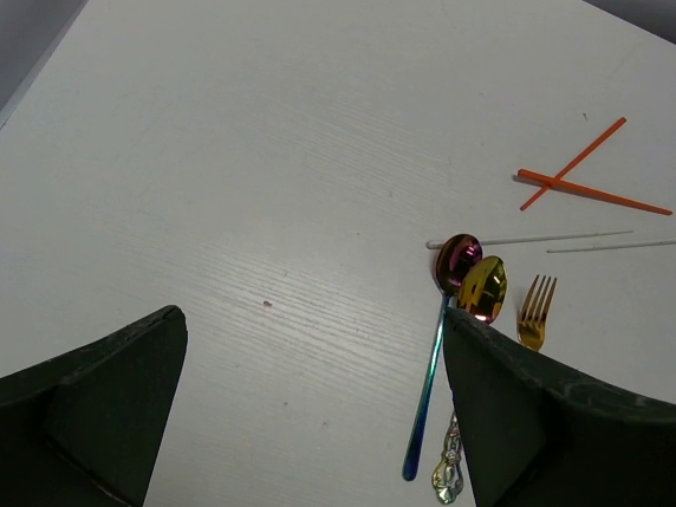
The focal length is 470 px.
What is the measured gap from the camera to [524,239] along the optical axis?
450 millimetres

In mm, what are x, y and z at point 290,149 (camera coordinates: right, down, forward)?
(-44, -94, 424)

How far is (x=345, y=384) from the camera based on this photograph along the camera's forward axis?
0.369 metres

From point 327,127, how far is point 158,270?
0.662 ft

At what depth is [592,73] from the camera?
54.3 cm

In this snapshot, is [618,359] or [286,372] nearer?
[286,372]

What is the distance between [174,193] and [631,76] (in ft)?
1.767

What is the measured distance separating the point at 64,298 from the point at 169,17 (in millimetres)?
279

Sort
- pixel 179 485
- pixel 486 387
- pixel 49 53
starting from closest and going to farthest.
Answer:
pixel 486 387 < pixel 179 485 < pixel 49 53

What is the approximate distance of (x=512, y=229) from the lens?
450 millimetres

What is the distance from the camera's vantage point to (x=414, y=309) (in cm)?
40.2

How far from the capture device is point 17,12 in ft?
1.294

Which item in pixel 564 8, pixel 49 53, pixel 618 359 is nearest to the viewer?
pixel 49 53

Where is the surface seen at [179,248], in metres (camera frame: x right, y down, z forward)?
(-0.129, -0.004, 0.374)

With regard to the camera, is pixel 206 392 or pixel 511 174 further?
pixel 511 174

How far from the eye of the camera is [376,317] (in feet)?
1.287

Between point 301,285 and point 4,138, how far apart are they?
0.269 m

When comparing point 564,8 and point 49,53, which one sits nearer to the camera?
point 49,53

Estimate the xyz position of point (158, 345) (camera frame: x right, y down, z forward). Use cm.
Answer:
(-4.9, 2.5, 12.5)

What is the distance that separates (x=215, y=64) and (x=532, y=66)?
1.133ft

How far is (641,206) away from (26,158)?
587mm

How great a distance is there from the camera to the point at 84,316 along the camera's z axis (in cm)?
34.2

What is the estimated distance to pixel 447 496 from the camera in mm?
359
